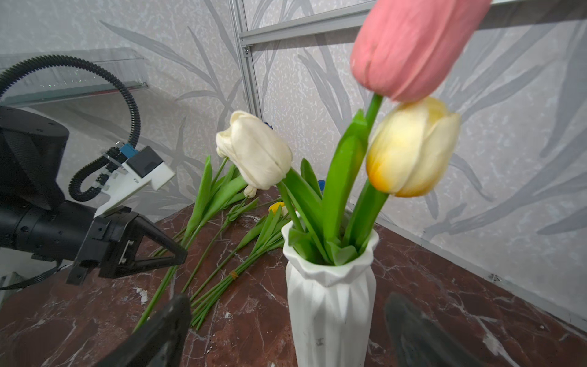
If the camera photo were rotated 180 degrees, which side of the yellow tulip near (416, 134) would the white tulip near (249, 142) appear on: right or left?
A) left
B) right
Answer: B
If the white tulip near (249, 142) got shoved toward the yellow tulip near (416, 134), would it move to the right from the camera's view?
A) yes
B) no
Answer: A
At a constant speed, which of the white ribbed vase or the white tulip near (249, 142) would the camera reach later if heading straight for it?
A) the white tulip
B) the white ribbed vase
Answer: B
With +z pointing forward from the camera, does the white ribbed vase have the greater z coordinate compared with the yellow tulip near (416, 134)?
A) yes
B) no
Answer: A
Treated as a south-up map, would the white tulip near (249, 142) lie to the south of the white ribbed vase?
A) no
B) yes
Answer: B
